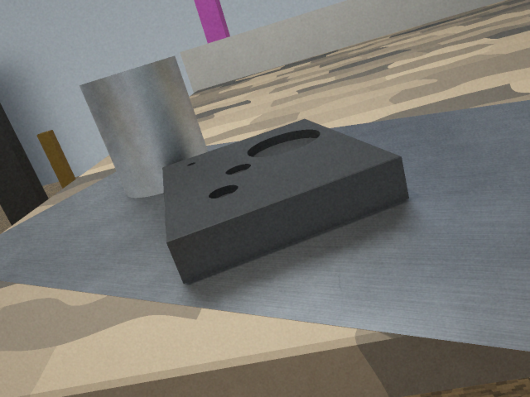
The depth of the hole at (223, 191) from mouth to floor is 0.2 inches.
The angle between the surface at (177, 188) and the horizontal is 0 deg.
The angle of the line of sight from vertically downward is 70 deg.
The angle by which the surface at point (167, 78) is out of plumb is 0 deg.
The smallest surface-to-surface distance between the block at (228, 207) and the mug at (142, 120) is 0.5 inches.
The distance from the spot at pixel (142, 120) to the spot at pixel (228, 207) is 6.4 inches.
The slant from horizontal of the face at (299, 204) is 90 deg.
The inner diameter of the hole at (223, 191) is 0.7 inches.
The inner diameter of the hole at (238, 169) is 0.7 inches.
